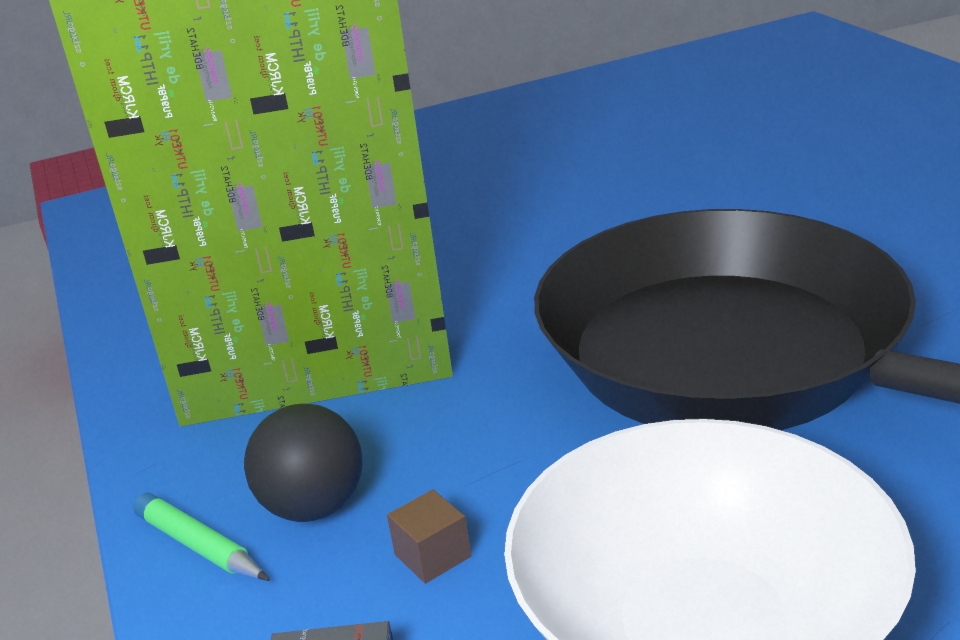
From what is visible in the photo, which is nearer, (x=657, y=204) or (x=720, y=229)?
(x=720, y=229)

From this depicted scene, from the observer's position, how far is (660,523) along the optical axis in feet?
1.960

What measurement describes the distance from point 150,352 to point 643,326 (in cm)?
36.1

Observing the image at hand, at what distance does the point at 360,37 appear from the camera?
0.636 metres

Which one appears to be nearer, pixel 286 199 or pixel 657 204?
pixel 286 199

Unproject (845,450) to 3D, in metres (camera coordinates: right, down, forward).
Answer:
(0.211, 0.075, 0.651)

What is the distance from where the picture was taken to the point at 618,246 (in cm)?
82.2

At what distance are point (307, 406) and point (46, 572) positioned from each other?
1448 mm

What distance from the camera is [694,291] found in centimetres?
81.4

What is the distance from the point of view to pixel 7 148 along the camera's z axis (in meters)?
3.050

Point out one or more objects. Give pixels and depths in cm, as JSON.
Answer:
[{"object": "block", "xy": [429, 535], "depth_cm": 58.4}, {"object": "marker", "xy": [197, 536], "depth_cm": 62.7}]

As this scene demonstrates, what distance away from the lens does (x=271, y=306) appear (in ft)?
2.335

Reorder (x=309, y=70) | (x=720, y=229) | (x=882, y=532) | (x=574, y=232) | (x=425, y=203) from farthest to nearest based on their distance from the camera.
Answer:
(x=574, y=232) > (x=720, y=229) > (x=425, y=203) > (x=309, y=70) > (x=882, y=532)

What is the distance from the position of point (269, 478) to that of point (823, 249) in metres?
0.420

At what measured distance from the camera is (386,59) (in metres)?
0.645

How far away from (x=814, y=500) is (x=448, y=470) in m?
0.215

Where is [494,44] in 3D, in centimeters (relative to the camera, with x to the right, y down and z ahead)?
(4.3, -81.5, 333.8)

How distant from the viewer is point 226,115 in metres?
0.646
